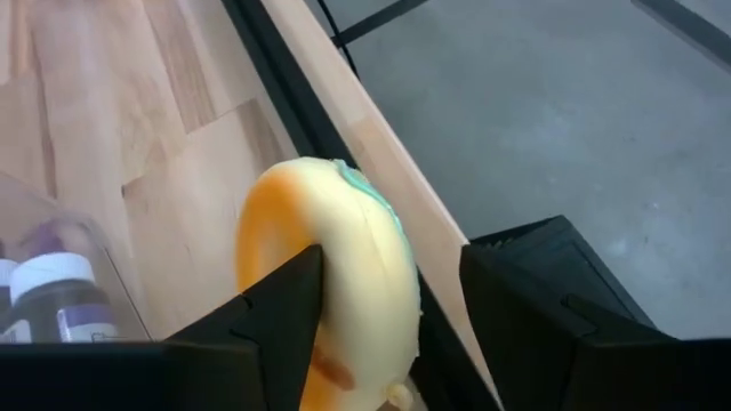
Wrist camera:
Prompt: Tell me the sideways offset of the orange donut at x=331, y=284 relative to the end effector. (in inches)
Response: 0.7 inches to the left

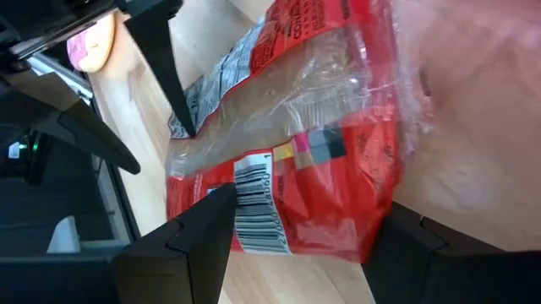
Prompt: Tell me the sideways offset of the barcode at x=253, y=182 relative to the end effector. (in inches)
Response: 0.6 inches to the left

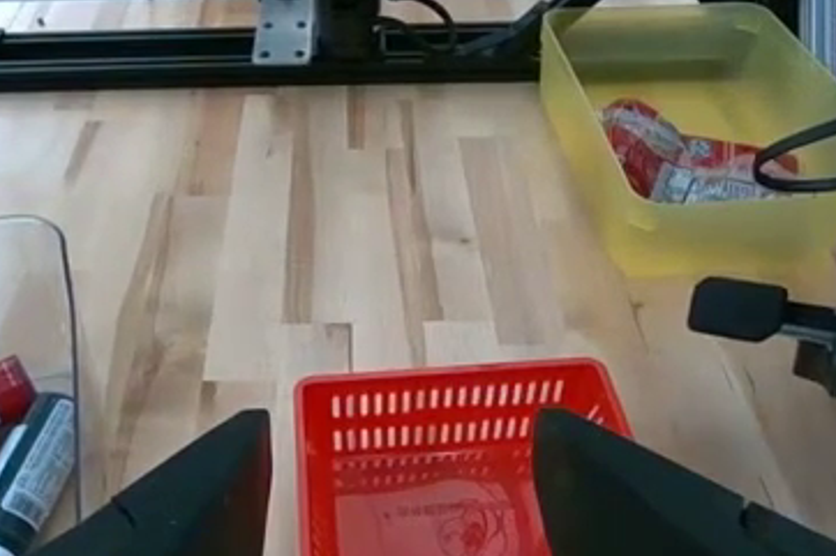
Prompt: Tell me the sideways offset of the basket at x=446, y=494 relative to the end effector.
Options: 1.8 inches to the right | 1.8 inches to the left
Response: 1.8 inches to the right

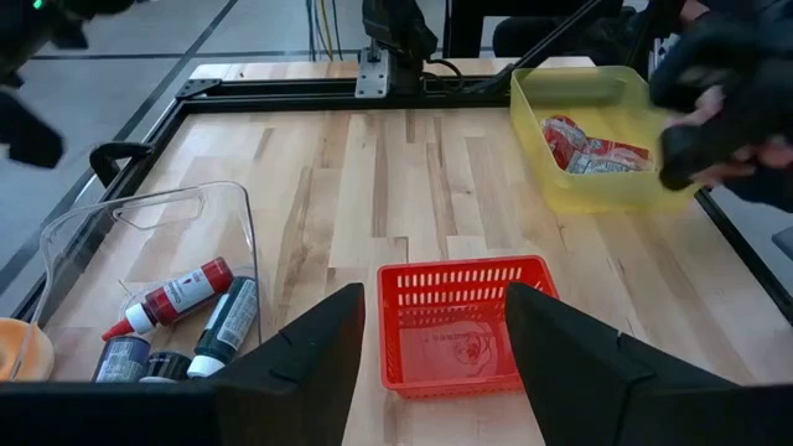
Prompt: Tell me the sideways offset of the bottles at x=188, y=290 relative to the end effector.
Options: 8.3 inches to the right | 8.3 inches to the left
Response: 8.3 inches to the left

